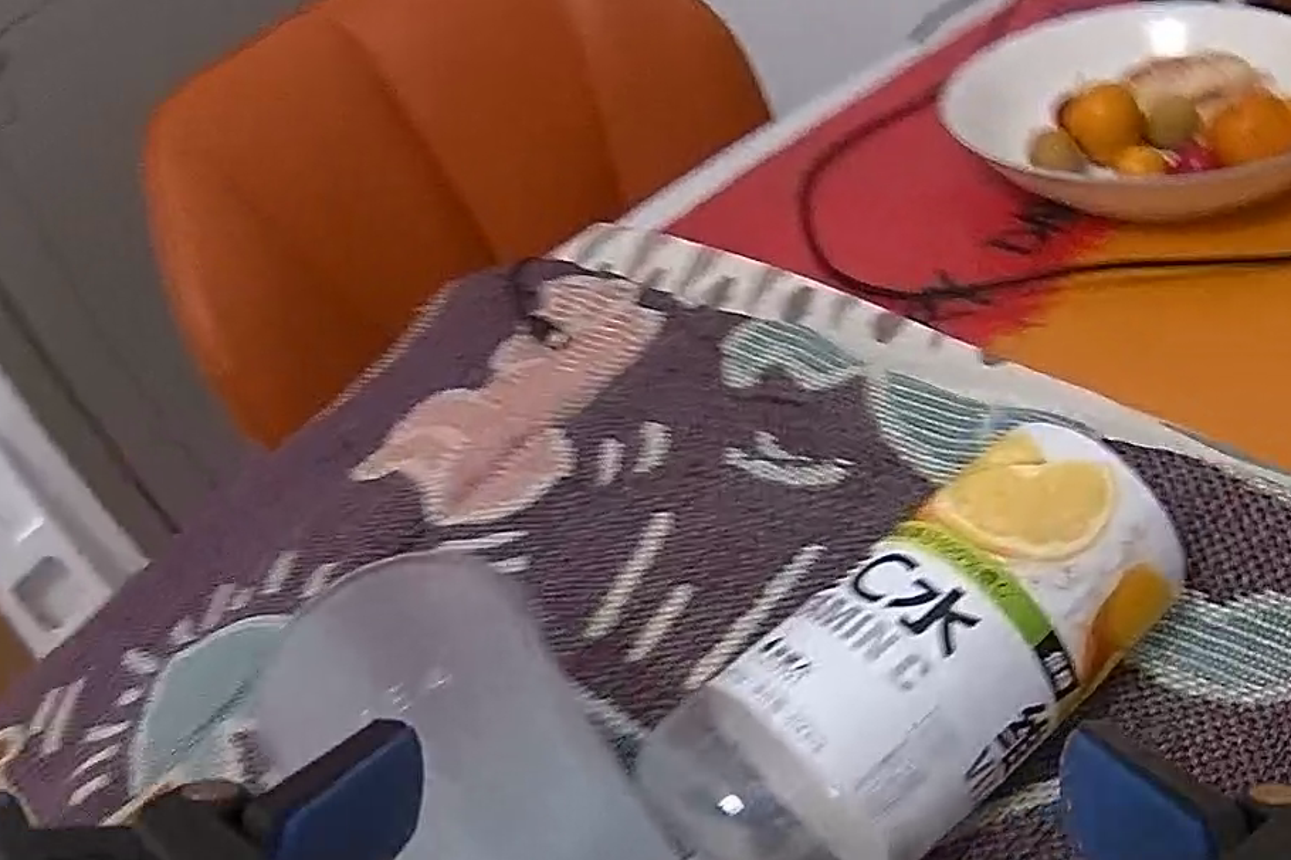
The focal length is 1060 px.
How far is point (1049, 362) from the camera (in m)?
0.367
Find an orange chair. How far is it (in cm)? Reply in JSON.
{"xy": [431, 118], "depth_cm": 72.5}
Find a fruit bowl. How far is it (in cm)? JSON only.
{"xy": [1155, 104], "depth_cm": 42.9}
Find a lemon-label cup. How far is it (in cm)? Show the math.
Position in the image: (942, 657)
Edges: (838, 582), (1007, 775)
Size in the image = sqrt((1007 - 838)^2 + (775 - 582)^2) = 257 px
Real size: about 5.6 cm
Distance = focal length * real size / size in the image = 1060 * 5.6 / 257 = 23.1 cm
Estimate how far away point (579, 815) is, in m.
0.213
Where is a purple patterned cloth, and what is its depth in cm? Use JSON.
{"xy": [616, 459], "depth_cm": 38.6}
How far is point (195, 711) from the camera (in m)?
0.350
